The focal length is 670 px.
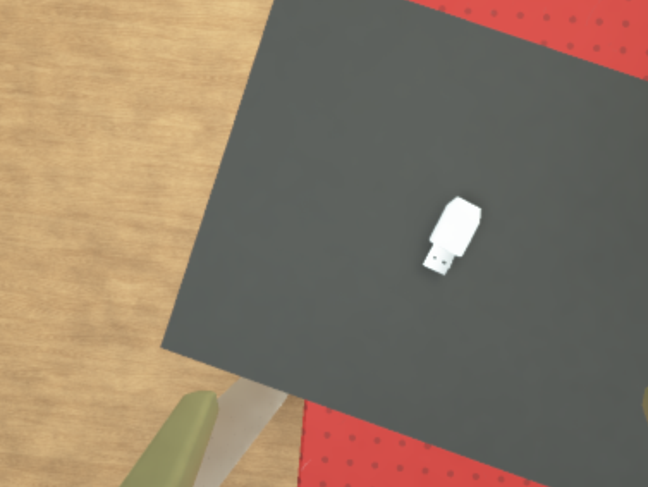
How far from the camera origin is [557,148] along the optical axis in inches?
12.51

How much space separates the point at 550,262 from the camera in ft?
1.064

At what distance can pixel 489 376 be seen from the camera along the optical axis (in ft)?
1.103

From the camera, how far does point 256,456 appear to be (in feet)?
4.400

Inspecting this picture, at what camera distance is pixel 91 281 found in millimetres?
1370

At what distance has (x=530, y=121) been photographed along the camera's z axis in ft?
1.047

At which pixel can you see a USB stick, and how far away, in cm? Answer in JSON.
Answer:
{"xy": [452, 234], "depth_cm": 32.5}
